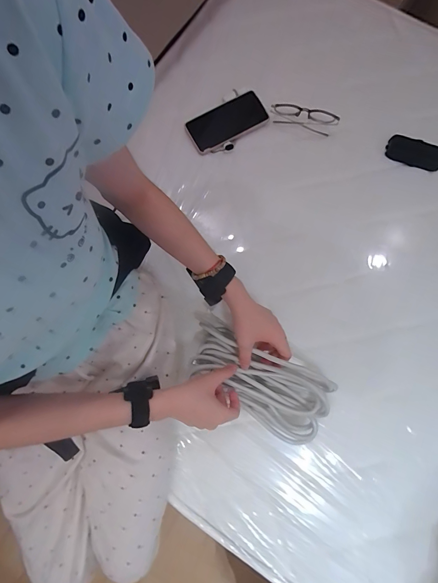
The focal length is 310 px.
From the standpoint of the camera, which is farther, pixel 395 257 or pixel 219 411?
pixel 395 257

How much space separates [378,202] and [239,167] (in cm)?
28.9

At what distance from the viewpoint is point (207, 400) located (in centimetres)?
42.6

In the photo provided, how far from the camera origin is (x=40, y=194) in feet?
0.62

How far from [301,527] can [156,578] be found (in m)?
0.69

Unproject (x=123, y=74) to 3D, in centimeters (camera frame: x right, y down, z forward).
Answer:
(-6.6, -15.0, 21.5)

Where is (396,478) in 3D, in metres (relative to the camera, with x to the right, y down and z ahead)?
(0.289, 0.305, 0.506)

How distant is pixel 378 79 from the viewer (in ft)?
2.46

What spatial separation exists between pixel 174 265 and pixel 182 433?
1.003 ft

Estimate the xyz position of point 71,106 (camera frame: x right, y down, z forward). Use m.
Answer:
(-0.086, -0.109, 0.182)

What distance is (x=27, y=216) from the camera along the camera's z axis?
0.623 feet

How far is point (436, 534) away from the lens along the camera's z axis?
497 mm

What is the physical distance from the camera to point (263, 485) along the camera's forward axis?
1.676ft

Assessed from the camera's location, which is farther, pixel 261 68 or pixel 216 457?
pixel 261 68

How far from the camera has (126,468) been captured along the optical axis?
45.8cm

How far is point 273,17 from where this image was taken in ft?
2.56

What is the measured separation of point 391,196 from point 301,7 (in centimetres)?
62.4

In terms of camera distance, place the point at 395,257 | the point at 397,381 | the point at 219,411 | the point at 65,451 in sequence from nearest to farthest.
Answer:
the point at 219,411
the point at 65,451
the point at 397,381
the point at 395,257

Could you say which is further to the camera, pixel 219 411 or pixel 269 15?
pixel 269 15

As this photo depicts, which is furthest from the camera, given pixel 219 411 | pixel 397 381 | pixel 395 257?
pixel 395 257

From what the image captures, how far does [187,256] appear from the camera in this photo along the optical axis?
1.360 feet

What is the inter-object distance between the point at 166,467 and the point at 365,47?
3.378 ft

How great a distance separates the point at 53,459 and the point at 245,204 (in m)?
0.55
